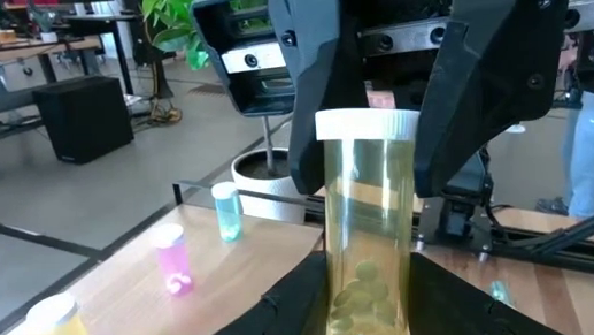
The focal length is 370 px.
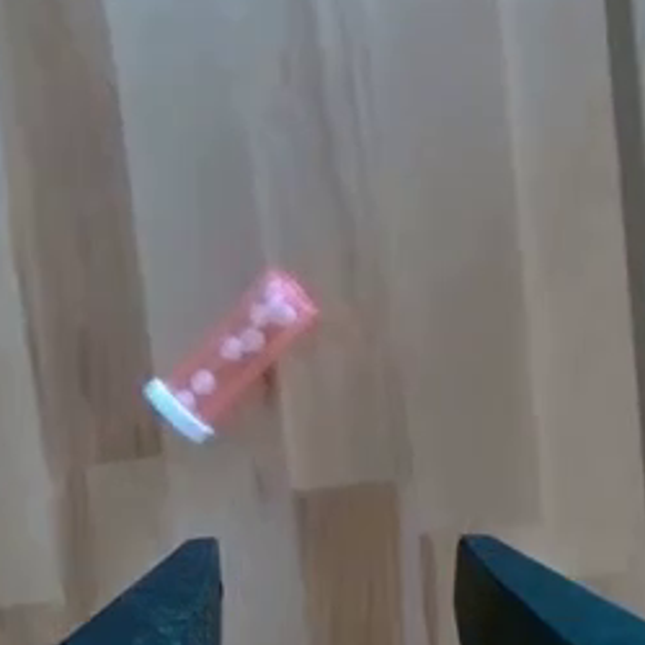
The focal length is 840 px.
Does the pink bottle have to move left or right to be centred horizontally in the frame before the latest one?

right

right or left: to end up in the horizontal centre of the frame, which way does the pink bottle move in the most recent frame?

right

